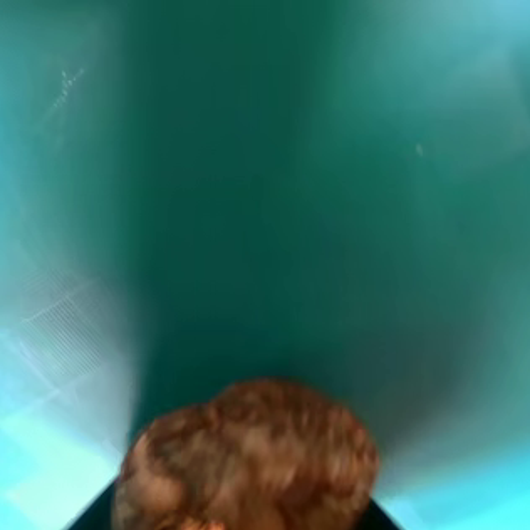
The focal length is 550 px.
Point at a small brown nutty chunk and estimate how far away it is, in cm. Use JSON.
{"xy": [244, 487], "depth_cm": 7.4}
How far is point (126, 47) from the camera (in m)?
0.062
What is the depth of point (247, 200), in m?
0.070
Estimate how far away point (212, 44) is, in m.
0.061
